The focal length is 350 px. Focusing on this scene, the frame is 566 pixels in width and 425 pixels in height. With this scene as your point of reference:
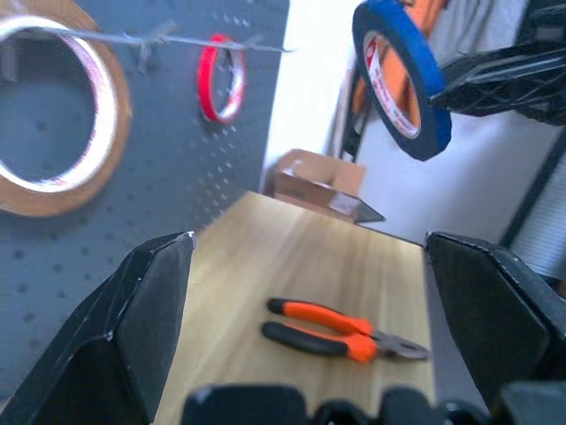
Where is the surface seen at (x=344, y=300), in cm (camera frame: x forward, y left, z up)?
(38.4, -6.8, -9.6)

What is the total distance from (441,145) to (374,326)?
0.730 ft

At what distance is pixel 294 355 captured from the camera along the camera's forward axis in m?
0.306

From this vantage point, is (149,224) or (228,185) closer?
(149,224)

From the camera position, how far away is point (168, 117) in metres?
0.298

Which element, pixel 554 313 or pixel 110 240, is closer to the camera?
pixel 554 313

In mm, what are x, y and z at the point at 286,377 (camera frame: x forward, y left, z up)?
(284, -2, -134)

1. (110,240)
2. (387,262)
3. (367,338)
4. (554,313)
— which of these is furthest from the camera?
(387,262)

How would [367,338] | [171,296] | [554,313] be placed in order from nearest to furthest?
[554,313], [171,296], [367,338]

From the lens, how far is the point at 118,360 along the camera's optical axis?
0.061m

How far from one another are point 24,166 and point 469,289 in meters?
0.204

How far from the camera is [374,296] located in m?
0.400

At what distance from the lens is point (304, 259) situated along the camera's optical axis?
1.442 ft

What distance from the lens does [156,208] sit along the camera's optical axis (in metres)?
0.321

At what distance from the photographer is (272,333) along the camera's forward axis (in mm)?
311

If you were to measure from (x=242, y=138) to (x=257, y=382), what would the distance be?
1.011 ft

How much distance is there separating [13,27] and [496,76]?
0.211m

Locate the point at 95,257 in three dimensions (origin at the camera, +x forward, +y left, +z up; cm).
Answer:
(26.1, 14.1, -3.3)

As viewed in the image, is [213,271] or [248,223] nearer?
[213,271]

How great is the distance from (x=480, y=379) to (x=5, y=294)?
23.6cm

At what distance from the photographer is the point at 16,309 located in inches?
8.15

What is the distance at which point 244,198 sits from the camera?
544 millimetres
